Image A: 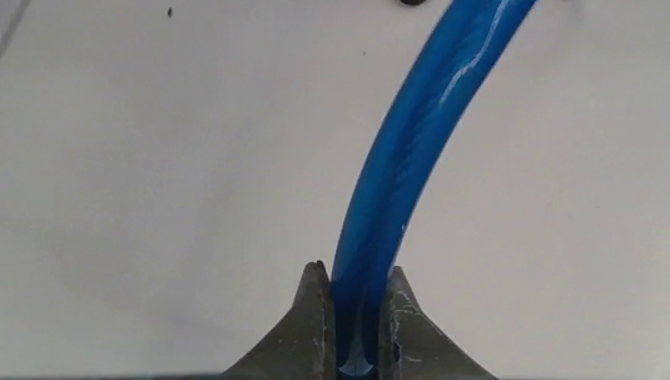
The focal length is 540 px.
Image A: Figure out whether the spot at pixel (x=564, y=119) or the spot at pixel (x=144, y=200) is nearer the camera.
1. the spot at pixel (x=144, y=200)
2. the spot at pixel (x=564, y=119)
2. the spot at pixel (x=564, y=119)
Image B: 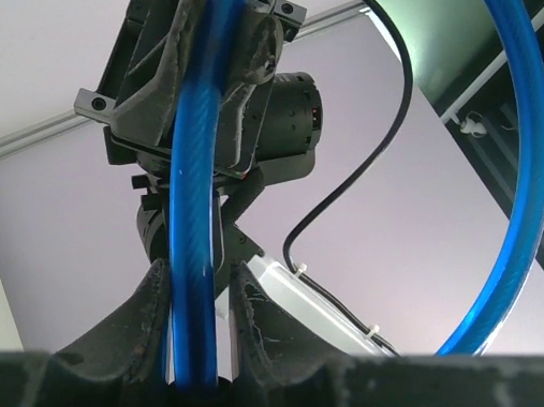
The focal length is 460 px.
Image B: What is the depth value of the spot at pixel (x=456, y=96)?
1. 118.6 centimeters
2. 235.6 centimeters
2. 235.6 centimeters
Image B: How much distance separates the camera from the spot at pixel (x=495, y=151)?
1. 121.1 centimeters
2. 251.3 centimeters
2. 251.3 centimeters
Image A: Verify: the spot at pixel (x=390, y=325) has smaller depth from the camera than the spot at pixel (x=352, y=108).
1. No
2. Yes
2. Yes
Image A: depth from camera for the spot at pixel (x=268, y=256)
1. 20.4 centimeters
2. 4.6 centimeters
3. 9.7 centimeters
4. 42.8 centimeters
4. 42.8 centimeters
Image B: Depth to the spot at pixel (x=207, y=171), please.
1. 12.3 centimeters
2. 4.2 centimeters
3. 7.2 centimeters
1. 12.3 centimeters
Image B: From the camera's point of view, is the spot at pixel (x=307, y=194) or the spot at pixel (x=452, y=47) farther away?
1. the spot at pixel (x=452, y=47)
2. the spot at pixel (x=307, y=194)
1. the spot at pixel (x=452, y=47)
